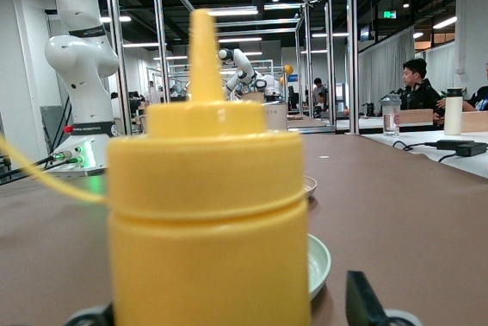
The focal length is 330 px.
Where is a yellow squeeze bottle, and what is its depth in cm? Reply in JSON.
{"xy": [209, 237], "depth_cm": 8.7}
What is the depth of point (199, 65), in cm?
10.0
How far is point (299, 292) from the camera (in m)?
0.104
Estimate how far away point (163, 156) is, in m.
0.086
